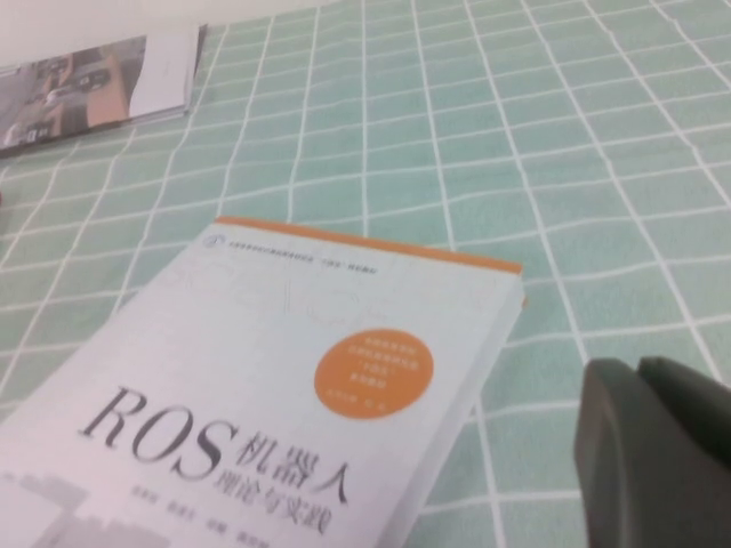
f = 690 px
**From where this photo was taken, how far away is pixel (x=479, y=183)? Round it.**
0.41 metres

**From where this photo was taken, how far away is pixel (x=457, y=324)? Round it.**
0.30 metres

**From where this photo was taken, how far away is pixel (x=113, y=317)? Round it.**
0.36 metres

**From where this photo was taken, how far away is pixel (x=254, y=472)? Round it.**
0.26 metres

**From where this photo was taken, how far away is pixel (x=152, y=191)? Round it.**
0.48 metres

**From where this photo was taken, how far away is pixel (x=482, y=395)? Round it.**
0.29 metres

